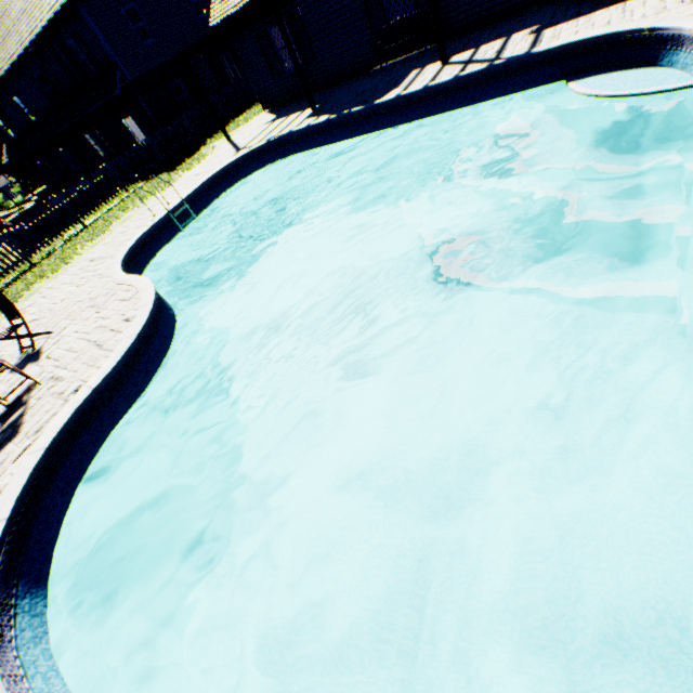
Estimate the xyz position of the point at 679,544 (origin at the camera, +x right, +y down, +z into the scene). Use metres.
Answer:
(3.49, 2.07, 3.63)

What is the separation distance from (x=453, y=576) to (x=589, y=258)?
18.8 feet

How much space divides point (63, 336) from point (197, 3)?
2891cm

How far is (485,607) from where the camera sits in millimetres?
3879

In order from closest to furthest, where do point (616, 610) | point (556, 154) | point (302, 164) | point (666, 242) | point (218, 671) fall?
1. point (616, 610)
2. point (218, 671)
3. point (666, 242)
4. point (556, 154)
5. point (302, 164)

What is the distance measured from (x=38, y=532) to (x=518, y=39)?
45.3 feet

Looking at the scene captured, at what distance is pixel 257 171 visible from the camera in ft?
41.5

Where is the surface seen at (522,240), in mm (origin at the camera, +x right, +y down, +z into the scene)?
(3672, -2203, 7230)

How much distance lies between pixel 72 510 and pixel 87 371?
2.16 m

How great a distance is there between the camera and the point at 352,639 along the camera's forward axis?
163 inches

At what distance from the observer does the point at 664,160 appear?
576 centimetres

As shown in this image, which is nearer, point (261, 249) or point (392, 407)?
point (392, 407)

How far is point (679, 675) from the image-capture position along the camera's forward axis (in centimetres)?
309

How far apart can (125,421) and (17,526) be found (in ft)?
6.06

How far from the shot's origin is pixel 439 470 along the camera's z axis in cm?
506

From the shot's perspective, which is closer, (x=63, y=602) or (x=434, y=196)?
(x=63, y=602)

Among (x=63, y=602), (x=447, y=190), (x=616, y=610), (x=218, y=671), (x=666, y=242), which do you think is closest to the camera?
(x=616, y=610)

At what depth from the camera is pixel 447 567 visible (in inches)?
167

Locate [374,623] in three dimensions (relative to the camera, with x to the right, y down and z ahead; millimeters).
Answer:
(332, 3331, 4172)

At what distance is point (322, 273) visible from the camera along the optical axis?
990 cm

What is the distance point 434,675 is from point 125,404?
5609 mm

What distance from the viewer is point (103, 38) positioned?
17672 millimetres

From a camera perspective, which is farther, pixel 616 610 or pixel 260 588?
pixel 260 588
